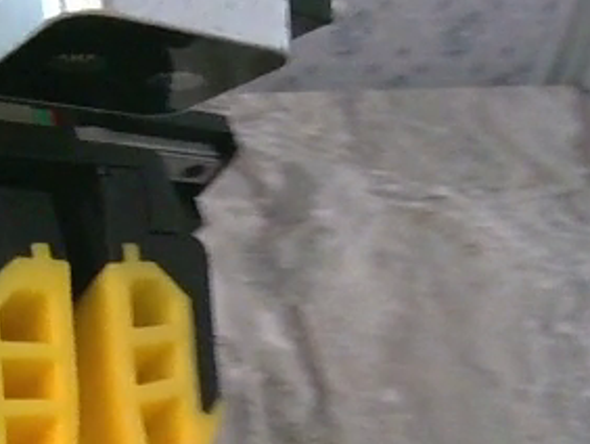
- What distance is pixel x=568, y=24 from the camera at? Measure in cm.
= 86.9
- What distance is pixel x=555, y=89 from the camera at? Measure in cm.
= 84.1
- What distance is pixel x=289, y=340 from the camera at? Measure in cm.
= 49.7
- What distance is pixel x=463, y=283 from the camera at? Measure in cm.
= 57.0
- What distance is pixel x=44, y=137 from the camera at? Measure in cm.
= 16.7
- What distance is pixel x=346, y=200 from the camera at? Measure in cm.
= 63.1
